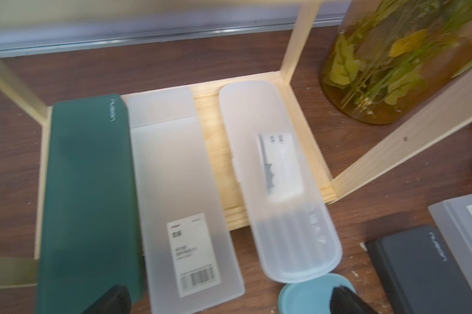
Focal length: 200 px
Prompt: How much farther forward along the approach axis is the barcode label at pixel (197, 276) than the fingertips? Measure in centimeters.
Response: 5 cm

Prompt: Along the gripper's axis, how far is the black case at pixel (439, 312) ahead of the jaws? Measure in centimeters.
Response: 5 cm

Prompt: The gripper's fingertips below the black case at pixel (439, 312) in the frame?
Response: No

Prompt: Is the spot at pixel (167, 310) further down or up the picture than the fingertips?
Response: Down

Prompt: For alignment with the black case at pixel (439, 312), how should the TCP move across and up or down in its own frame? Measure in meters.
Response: Right 0.20 m; down 0.11 m

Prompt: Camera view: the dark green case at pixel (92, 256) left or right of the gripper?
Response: Left

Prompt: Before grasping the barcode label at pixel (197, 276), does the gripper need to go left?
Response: Yes

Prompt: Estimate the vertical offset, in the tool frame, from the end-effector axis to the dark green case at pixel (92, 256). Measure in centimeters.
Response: Down 4 cm

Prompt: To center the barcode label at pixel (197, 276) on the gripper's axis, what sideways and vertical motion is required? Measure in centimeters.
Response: Left 3 cm; down 5 cm

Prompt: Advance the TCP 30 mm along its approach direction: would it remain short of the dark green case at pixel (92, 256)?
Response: Yes

